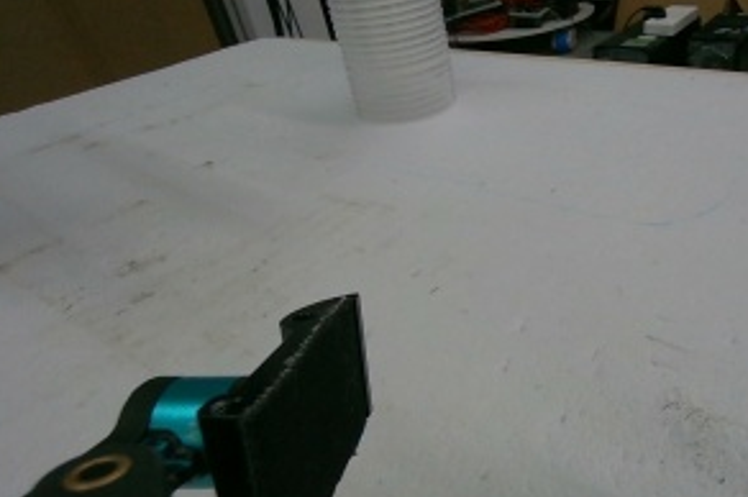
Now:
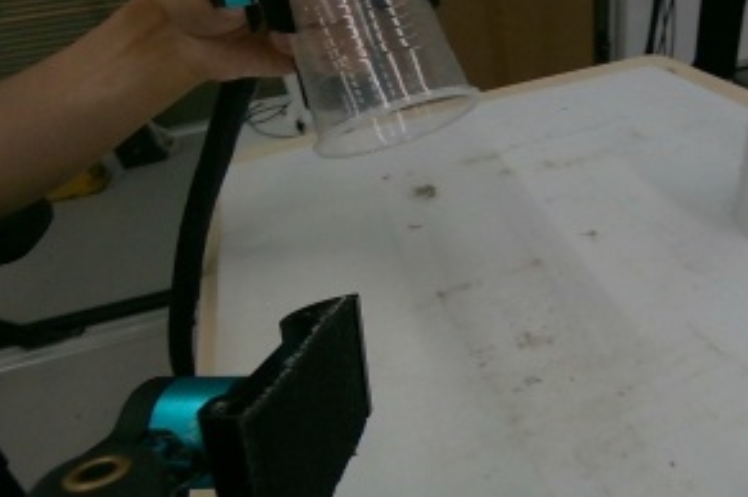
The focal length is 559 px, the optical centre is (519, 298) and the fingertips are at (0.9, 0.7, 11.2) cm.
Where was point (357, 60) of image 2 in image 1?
out of view
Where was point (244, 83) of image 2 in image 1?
out of view
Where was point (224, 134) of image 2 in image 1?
out of view
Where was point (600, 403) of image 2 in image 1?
[232, 284]
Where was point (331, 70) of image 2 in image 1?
out of view
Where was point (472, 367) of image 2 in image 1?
[53, 315]
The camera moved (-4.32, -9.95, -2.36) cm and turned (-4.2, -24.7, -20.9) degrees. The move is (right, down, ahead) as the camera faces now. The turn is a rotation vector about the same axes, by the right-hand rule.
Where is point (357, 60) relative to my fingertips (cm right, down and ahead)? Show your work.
Same point in image 1: out of view, so can't triangulate
Estimated depth ≈ 18.6 cm
Right of the camera = (x − centre x) × depth / focal length = (357 − 519) × 18.6 / 559 = -5.4 cm
Down from the camera = (y − centre y) × depth / focal length = (60 − 298) × 18.6 / 559 = -7.9 cm
From the fingertips = (right, down, depth) − fingertips = (-5.4, -7.9, 18.6) − (0.9, 0.7, 11.2) = (-6.3, -8.6, 7.4) cm
Would closing now pinch that exact spot? no
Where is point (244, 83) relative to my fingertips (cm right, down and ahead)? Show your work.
Same point in image 1: out of view, so can't triangulate
Estimated depth ≈ 28.6 cm
Right of the camera ≈ -14.2 cm
Down from the camera ≈ -11.1 cm
From the fingertips = (right, down, depth) − fingertips = (-14.2, -11.1, 28.6) − (0.9, 0.7, 11.2) = (-15.1, -11.8, 17.4) cm
Would closing now pinch that exact spot? no
